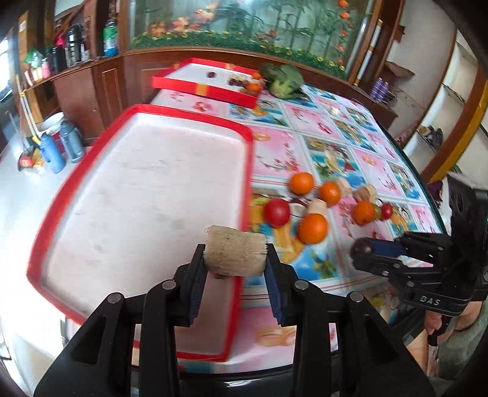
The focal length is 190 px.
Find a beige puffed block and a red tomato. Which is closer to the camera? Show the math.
Beige puffed block: at (232, 253), depth ≈ 10.4 cm
Red tomato: at (277, 210), depth ≈ 19.8 cm
Compare the depths: 10.4 < 19.8
Answer: beige puffed block
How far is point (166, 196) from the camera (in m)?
0.202
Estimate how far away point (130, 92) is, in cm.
111.0
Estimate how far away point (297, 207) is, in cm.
23.7
